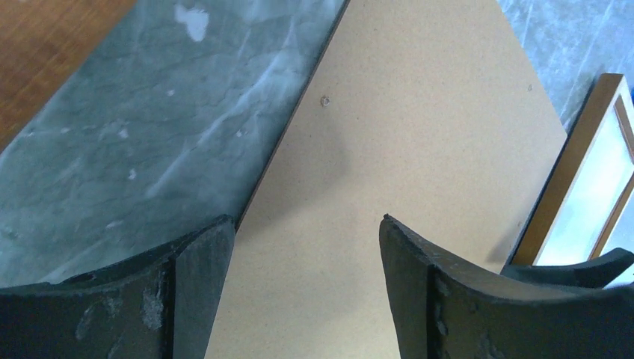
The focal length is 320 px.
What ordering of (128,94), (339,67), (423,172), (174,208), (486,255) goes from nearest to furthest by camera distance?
(128,94) → (174,208) → (339,67) → (423,172) → (486,255)

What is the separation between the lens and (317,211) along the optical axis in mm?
178

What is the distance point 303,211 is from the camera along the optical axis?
6.78 inches

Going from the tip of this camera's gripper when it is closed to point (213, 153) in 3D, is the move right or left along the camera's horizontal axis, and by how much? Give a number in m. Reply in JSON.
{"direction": "left", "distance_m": 0.038}

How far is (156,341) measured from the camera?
0.267 ft

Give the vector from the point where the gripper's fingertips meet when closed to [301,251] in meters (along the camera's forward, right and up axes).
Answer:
(0.031, -0.002, -0.022)

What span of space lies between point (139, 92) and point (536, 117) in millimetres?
330

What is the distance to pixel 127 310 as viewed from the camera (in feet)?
0.23

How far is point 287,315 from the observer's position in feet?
0.62

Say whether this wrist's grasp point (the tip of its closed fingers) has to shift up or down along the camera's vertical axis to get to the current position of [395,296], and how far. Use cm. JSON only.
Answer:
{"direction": "down", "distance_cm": 2.4}

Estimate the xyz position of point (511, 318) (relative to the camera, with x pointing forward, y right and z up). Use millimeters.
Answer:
(49, 30, -21)

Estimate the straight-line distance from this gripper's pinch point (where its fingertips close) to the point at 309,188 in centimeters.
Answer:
2.5

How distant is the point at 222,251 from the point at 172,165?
0.135 ft

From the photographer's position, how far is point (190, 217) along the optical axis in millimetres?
140

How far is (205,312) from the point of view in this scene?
0.385ft

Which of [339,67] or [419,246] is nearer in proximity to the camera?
[419,246]

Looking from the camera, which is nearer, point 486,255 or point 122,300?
point 122,300

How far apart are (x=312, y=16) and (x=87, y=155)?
0.11 metres

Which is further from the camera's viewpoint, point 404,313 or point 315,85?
point 315,85

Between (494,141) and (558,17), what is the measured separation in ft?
0.42

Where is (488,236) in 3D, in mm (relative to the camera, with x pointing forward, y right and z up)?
(319, 171, -55)

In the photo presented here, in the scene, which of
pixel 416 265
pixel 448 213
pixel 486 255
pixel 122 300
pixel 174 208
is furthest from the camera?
pixel 486 255

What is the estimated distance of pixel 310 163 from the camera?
0.17 metres

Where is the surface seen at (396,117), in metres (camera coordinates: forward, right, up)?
(0.192, 0.048, 0.038)

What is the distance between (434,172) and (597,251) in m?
0.51

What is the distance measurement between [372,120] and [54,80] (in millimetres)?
140

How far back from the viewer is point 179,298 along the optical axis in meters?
0.10
